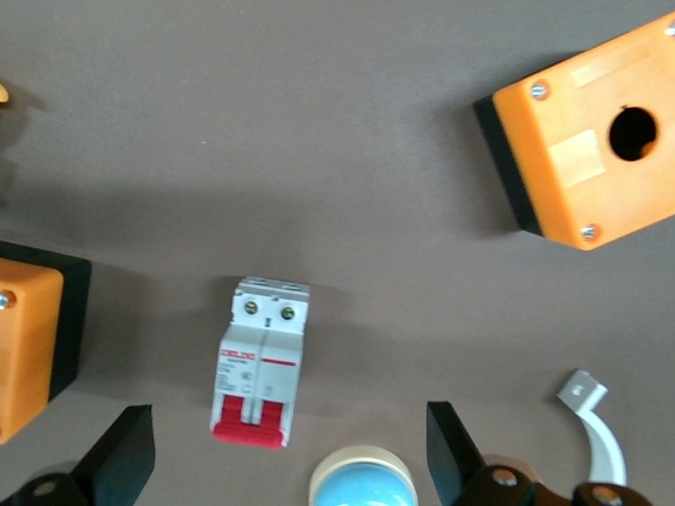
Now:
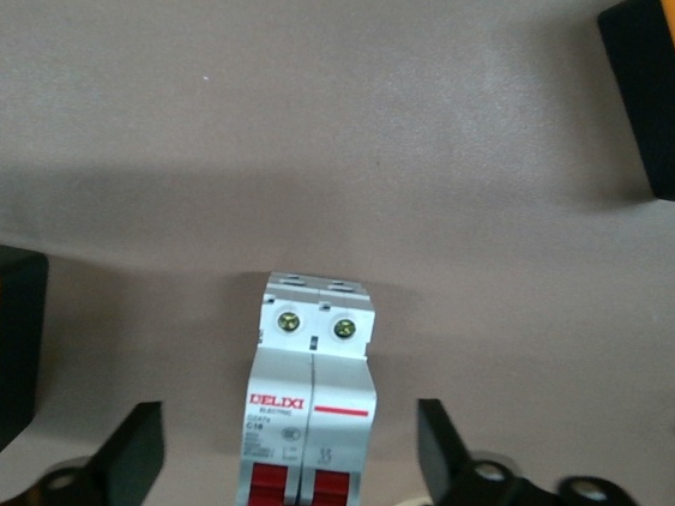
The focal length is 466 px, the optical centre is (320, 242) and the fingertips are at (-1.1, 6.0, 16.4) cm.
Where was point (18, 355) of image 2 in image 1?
[70, 330]
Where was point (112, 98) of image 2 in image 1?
[139, 154]
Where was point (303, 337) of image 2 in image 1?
[261, 318]
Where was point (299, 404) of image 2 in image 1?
[252, 357]
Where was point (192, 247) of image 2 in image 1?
[191, 257]
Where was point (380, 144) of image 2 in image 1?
[323, 188]
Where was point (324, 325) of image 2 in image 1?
[274, 310]
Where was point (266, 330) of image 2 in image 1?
[236, 313]
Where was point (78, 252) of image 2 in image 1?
[112, 259]
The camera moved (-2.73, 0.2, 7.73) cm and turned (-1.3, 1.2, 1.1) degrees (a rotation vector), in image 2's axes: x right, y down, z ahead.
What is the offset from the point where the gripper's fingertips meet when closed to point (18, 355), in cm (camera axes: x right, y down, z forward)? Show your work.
Match in image 1: (70, 330)
Lens distortion: small
With the camera's turn undone = (70, 330) rotated by (1.3, -1.2, -1.1) degrees = (60, 325)
Parallax in x = 60 - 18 = 42 px
Pixels from centre = 60 - 320 = -260 px
Depth = (focal length * move right - pixels from centre * move ahead) / parallax = (466 * (-2.73) - (-260) * 7.73) / 42 = (-1272.18 - (-2009.8)) / 42 = 737.62 / 42 = 17.6 cm
Right of the camera ~ -11.6 cm
Down from the camera ~ 4.3 cm
Offset = (right, down, depth) - fingertips = (-11.6, 4.3, 17.6) - (-1.1, 6.0, 16.4) = (-10.5, -1.7, 1.2) cm
Between the fingers? no
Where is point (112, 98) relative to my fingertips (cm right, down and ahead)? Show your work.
Match in image 1: (139, 154)
Lens distortion: small
With the camera's turn undone = (139, 154) rotated by (1.3, -1.2, -1.1) degrees = (125, 146)
Parallax in y = 146 - 98 = 48 px
Pixels from centre = 146 - 242 = -96 px
Depth = (focal length * move down - pixels from centre * move ahead) / parallax = (466 * 0.2 - (-96) * 7.73) / 48 = (93.2 - (-742.08)) / 48 = 835.28 / 48 = 17.4 cm
Right of the camera = (x - centre x) * depth / focal length = (112 - 320) * 17.4 / 466 = -7.8 cm
Down from the camera = (y - centre y) * depth / focal length = (98 - 242) * 17.4 / 466 = -5.4 cm
Offset = (right, down, depth) - fingertips = (-7.8, -5.4, 17.4) - (-1.1, 6.0, 16.4) = (-6.7, -11.4, 1.0) cm
Between the fingers? no
